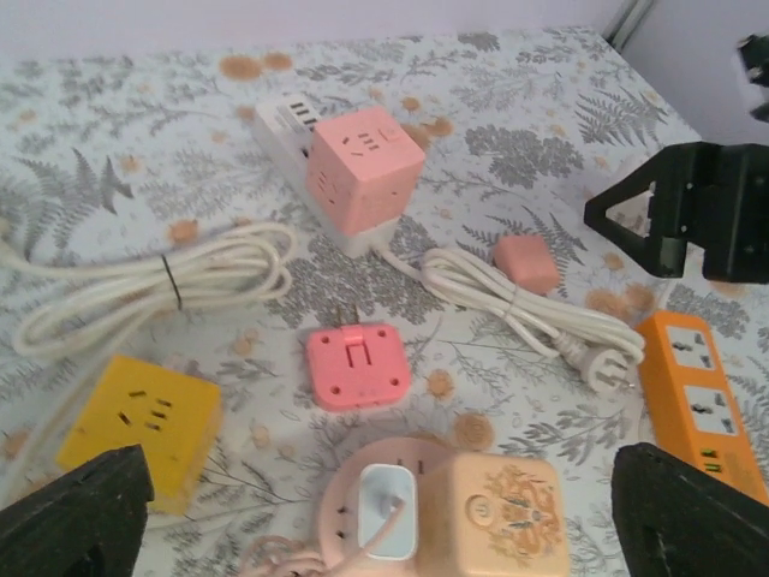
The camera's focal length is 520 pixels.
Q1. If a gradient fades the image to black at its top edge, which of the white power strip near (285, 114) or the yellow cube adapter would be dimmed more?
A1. the white power strip

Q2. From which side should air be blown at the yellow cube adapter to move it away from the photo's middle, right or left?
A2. right

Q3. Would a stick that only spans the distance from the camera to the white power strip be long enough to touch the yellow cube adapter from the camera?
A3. yes

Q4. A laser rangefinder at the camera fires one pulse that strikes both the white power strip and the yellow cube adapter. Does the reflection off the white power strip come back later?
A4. yes

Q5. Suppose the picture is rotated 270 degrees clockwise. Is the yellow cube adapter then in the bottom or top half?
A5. bottom

